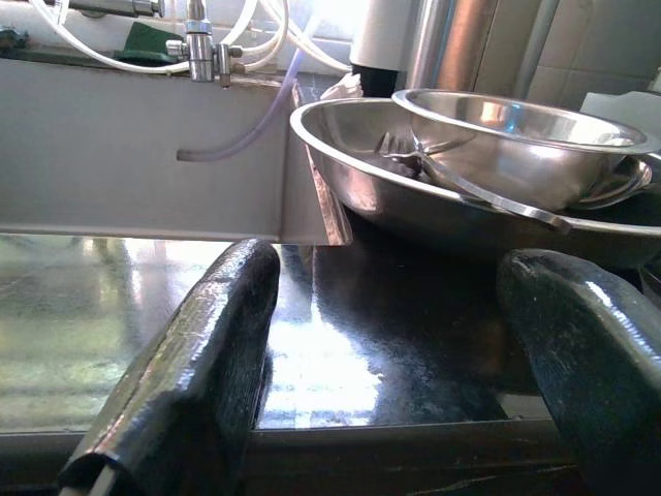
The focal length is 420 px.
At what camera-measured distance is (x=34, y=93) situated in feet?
1.586

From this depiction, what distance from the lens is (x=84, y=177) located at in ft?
1.785

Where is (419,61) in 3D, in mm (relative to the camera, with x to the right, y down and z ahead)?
(72, -162, 357)

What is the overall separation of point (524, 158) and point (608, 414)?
134mm

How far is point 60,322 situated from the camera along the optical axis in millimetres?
107

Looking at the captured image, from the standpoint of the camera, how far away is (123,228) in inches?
23.18

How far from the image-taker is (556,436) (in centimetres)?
9.1

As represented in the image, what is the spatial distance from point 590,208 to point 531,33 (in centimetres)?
20.6

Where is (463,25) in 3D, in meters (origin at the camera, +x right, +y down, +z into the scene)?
(0.101, -0.179, 0.328)

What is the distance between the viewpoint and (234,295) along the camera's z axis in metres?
0.072

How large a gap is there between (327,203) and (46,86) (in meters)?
0.469

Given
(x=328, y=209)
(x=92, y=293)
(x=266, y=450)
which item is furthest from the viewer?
(x=328, y=209)

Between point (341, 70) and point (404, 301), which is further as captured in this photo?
point (341, 70)

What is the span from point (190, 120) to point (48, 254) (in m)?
0.435

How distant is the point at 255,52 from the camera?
40.5 cm

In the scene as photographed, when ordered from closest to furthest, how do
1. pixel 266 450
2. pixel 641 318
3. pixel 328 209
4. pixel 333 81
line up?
pixel 641 318 < pixel 266 450 < pixel 328 209 < pixel 333 81

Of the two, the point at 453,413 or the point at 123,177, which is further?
the point at 123,177

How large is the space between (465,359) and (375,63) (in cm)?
40.4

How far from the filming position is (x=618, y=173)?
18.9cm

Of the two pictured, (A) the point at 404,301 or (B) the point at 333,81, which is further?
(B) the point at 333,81

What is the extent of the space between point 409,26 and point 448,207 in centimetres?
36.2

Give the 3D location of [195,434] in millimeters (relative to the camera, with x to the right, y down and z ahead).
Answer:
(-20, 26, 57)

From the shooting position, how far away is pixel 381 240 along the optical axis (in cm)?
17.5
